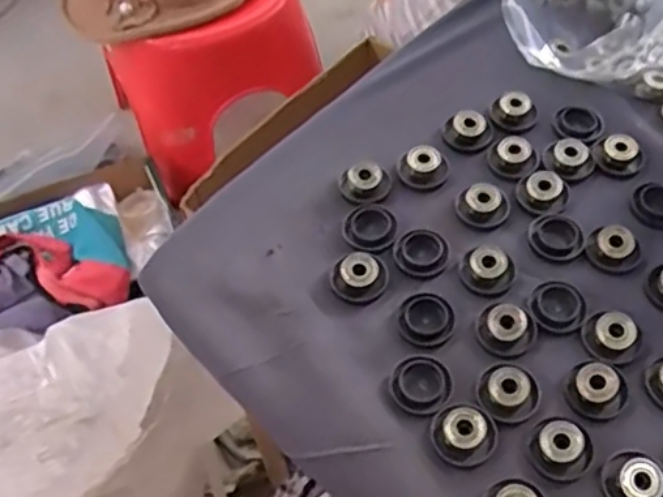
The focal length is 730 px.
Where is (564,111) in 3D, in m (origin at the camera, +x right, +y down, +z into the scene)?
(0.162, -0.095, 0.498)

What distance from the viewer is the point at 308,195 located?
47.8 centimetres

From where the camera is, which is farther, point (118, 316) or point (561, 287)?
point (118, 316)

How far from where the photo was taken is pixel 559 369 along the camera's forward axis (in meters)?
0.394

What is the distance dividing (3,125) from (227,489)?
2.573 feet

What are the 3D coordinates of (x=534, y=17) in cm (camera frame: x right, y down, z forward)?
(16.1, -18.3, 57.2)

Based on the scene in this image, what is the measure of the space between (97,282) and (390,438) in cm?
59.3

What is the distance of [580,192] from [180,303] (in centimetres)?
25.9

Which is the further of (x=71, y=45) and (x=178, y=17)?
(x=71, y=45)

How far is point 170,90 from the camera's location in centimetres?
99.7

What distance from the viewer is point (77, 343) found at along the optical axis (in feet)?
1.929

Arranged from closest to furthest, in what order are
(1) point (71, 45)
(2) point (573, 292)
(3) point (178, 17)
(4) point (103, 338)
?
(2) point (573, 292) → (4) point (103, 338) → (3) point (178, 17) → (1) point (71, 45)

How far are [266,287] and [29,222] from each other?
635mm

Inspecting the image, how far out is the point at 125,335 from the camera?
23.71 inches

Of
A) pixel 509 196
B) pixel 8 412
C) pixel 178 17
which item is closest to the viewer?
pixel 509 196

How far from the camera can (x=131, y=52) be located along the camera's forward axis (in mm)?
977

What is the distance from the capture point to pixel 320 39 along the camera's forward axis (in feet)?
4.765

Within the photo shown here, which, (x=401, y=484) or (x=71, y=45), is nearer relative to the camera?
(x=401, y=484)

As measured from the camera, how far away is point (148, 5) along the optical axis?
3.155 ft

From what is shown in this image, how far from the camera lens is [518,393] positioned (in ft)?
1.238

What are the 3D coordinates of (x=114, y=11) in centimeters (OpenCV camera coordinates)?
(-27.3, -30.1, 96.0)

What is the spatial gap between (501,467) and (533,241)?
142 millimetres

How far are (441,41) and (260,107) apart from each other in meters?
0.503
